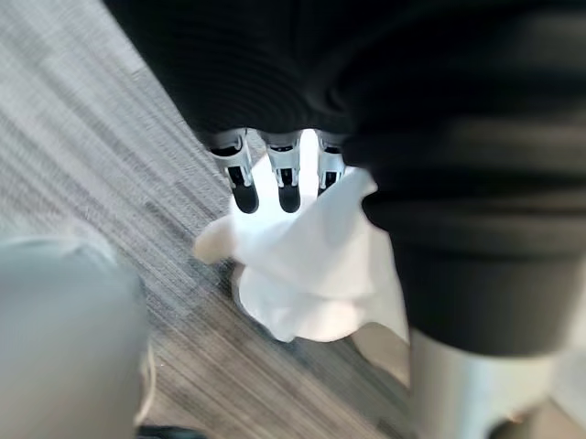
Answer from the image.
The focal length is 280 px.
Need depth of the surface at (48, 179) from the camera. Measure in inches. ~18.0 in
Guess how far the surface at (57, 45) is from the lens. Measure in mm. ~470 mm
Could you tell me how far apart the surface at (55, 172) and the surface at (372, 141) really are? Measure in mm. ~588 mm
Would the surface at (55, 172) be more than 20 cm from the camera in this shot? yes
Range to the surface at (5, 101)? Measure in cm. ~44.8 cm
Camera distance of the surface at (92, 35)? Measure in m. ~0.489 m
